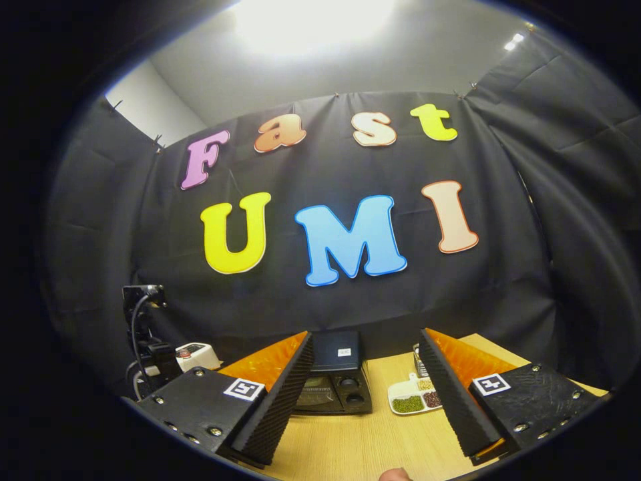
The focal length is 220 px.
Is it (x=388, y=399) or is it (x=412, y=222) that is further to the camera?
(x=412, y=222)

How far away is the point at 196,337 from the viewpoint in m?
0.729

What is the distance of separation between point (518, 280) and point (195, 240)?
130.5 cm

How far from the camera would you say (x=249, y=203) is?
0.768 meters

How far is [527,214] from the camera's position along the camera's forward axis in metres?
0.555

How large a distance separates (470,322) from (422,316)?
0.201 meters

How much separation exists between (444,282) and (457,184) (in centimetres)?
41.7

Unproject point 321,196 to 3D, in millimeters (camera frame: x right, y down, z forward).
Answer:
(0, -173, 725)

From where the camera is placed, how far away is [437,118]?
715mm

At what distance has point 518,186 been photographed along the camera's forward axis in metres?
0.576

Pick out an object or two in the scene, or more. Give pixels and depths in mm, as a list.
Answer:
- oven (336, 374): 339 mm

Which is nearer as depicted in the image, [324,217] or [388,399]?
[388,399]

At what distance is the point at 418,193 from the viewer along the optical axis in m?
0.672

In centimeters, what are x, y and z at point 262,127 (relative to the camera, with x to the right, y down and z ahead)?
(-29.4, -57.8, 82.9)

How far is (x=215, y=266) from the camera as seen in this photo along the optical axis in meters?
0.757

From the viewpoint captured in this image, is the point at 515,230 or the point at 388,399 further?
the point at 515,230

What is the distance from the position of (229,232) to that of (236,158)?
0.365 meters

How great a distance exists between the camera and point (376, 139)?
0.732 m
